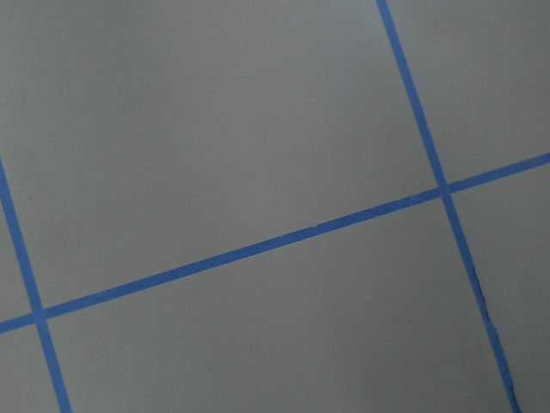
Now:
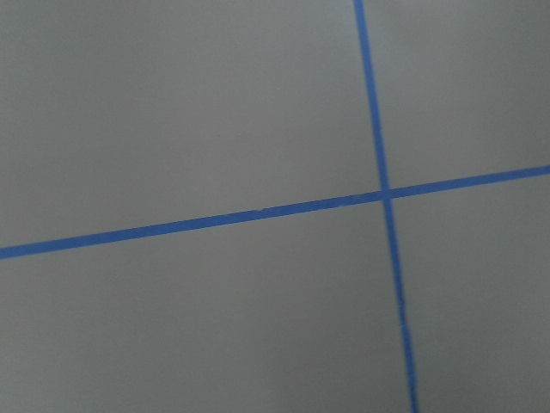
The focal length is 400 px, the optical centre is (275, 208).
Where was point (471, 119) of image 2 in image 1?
[522, 95]
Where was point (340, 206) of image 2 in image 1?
[398, 209]
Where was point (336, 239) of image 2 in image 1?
[399, 244]
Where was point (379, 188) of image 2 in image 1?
[435, 185]
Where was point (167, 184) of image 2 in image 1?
[219, 215]
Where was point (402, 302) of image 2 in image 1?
[481, 300]
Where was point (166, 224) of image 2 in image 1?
[225, 255]
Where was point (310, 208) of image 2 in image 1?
[367, 216]
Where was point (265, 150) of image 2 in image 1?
[311, 165]
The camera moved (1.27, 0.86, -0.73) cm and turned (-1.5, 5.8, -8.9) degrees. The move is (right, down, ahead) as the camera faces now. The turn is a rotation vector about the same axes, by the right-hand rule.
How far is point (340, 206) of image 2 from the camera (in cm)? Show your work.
In image 1: (398, 209)
Lens distortion: small
Corrected for the turn = (398, 209) rotated by (1.5, -5.8, 8.9) degrees = (354, 214)
Shift in x = 354 − 340 = 14 px
Pixels from centre = 354 − 275 = 79 px
Depth = (focal length × move right − pixels from centre × move ahead) ÷ shift = (400 × 1.27 − 79 × (-0.73)) ÷ 14 = (508 − (-57.67)) ÷ 14 = 565.67 ÷ 14 = 40.4 cm
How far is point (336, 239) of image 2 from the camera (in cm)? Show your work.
In image 1: (399, 244)
Lens distortion: small
Corrected for the turn = (399, 244) rotated by (1.5, -5.8, 8.9) degrees = (350, 248)
Shift in x = 350 − 336 = 14 px
Pixels from centre = 350 − 275 = 75 px
Depth = (focal length × move right − pixels from centre × move ahead) ÷ shift = (400 × 1.27 − 75 × (-0.73)) ÷ 14 = (508 − (-54.75)) ÷ 14 = 562.75 ÷ 14 = 40.2 cm
